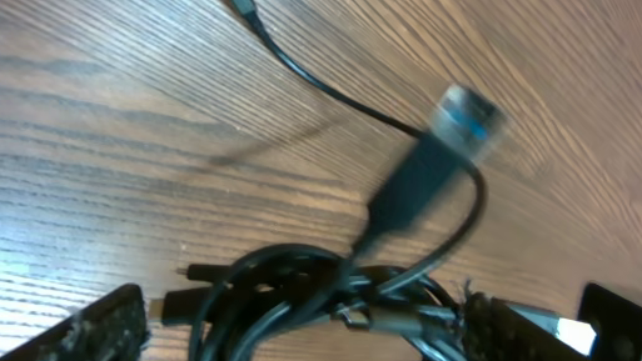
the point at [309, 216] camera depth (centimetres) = 30.3
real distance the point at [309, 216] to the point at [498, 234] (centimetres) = 25.1
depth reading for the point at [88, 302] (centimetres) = 23.6
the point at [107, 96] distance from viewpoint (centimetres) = 20.7
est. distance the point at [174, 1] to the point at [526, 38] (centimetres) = 31.2
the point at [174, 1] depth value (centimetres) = 20.9
